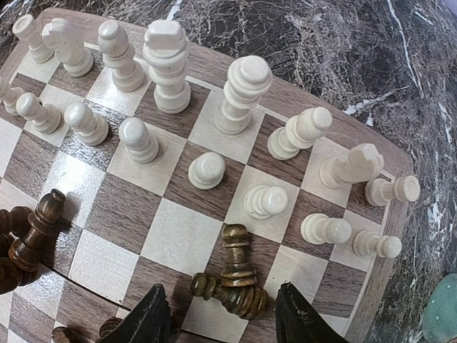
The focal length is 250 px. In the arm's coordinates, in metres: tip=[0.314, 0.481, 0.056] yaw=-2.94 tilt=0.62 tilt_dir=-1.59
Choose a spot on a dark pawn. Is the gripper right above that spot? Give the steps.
Dark pawn: pixel (238, 271)
Going straight down, the gripper lands at: (222, 295)
Gap right in the image ≈ 0.008 m
Gap up in the image ≈ 0.010 m
Image right, in the arm's axes = (cos(yaw), sin(yaw)) = (cos(-2.94), sin(-2.94)) = (-0.980, -0.200)
Image up, in the arm's axes = (-sin(yaw), cos(yaw)) = (0.200, -0.980)
Move = gap right * image right + gap up * image up = 0.008 * (-0.980, -0.200) + 0.010 * (0.200, -0.980) = (-0.006, -0.011) m
New position = tip + move = (0.314, 0.481) + (-0.006, -0.011) = (0.308, 0.470) m
Length of the move = sqrt((-0.006)^2 + (-0.011)^2) = 0.013 m
Lined up (within 0.02 m)? 0.013 < 0.02, so yes
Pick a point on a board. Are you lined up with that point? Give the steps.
Board: pixel (138, 228)
Going straight down, the gripper lands at: (222, 295)
Gap right in the image ≈ -0.036 m
Gap up in the image ≈ 0.028 m
Image right, in the arm's axes = (cos(yaw), sin(yaw)) = (cos(-2.94), sin(-2.94)) = (-0.980, -0.200)
Image up, in the arm's axes = (-sin(yaw), cos(yaw)) = (0.200, -0.980)
Move = gap right * image right + gap up * image up = -0.036 * (-0.980, -0.200) + 0.028 * (0.200, -0.980) = (0.041, -0.020) m
New position = tip + move = (0.314, 0.481) + (0.041, -0.020) = (0.355, 0.461) m
Length of the move = sqrt(0.041^2 + (-0.020)^2) = 0.046 m
Lined up (within 0.02 m)? 0.046 >= 0.02, so no
